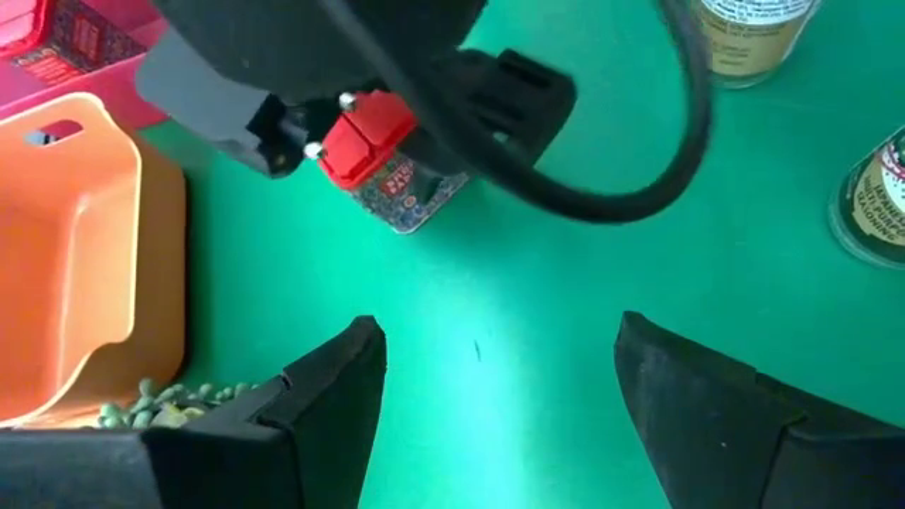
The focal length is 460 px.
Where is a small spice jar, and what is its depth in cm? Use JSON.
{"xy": [868, 202], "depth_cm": 20.2}
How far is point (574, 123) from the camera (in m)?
0.285
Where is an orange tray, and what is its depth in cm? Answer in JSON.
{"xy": [92, 190], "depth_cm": 37.5}
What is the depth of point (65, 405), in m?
0.238
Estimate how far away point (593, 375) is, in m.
0.243
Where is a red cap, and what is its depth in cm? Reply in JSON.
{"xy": [365, 135], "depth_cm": 20.7}
